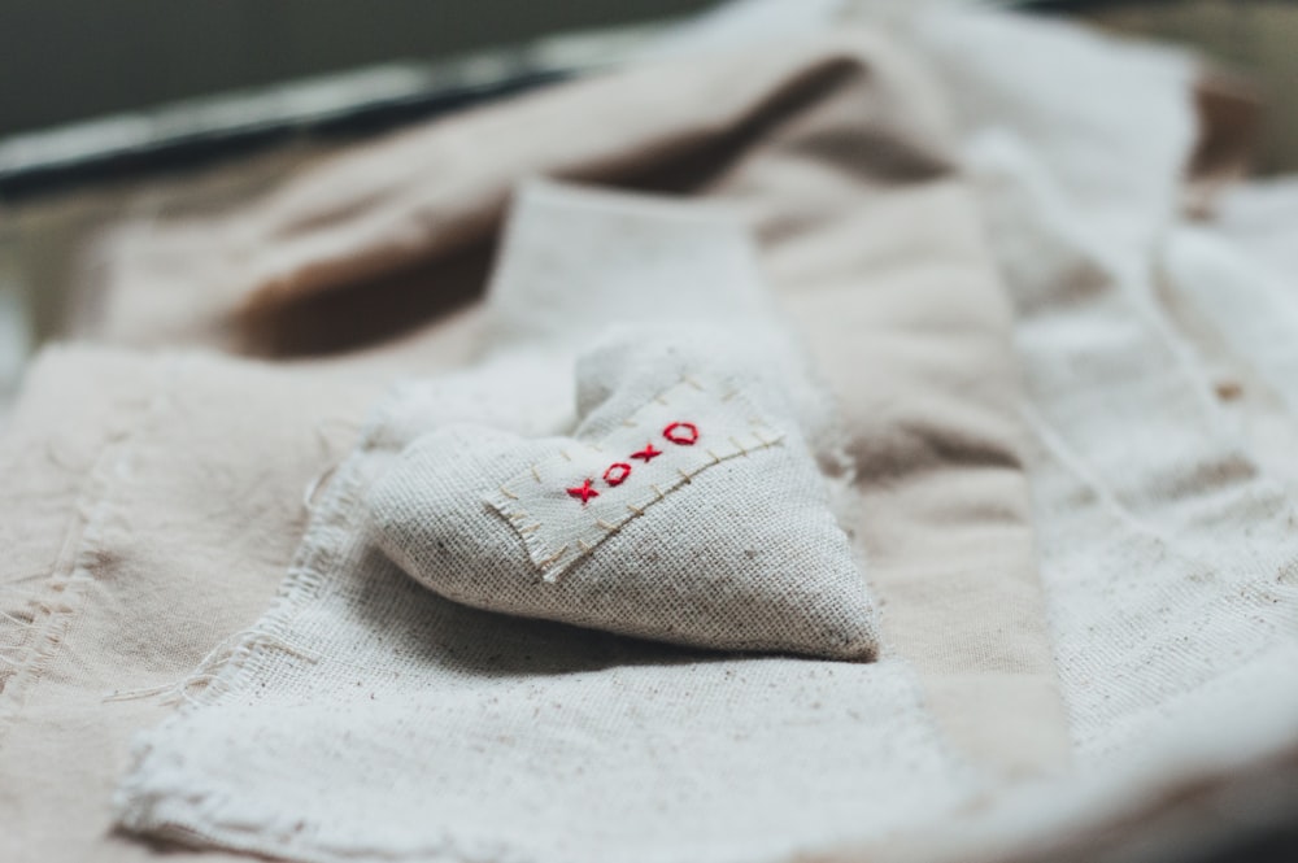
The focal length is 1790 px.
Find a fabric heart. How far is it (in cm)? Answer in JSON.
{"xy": [641, 509], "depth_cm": 29.4}
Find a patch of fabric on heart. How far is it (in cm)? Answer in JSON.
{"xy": [628, 470], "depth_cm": 29.9}
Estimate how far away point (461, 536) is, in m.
0.294
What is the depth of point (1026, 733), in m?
0.272
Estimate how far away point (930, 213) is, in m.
0.402
